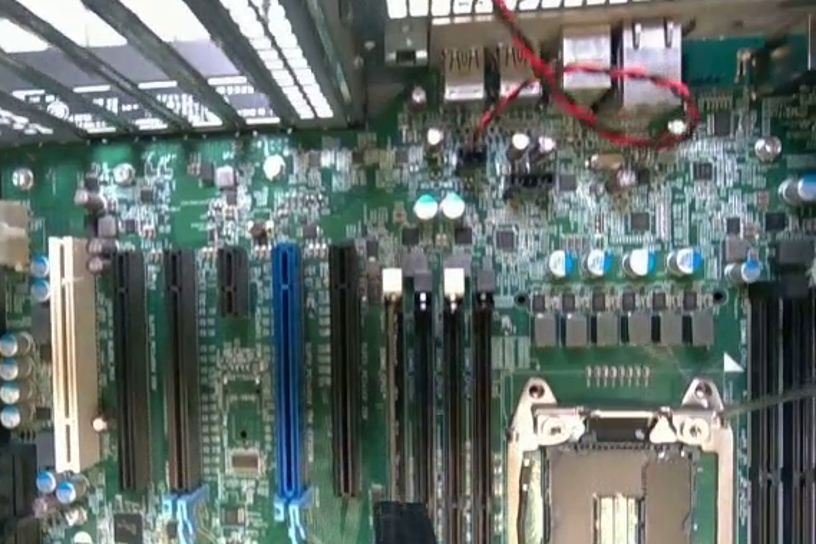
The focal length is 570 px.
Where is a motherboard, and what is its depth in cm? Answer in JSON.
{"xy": [278, 332], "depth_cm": 20.2}
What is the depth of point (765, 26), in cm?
17.2
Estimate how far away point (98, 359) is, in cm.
21.7
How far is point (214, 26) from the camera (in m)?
0.126
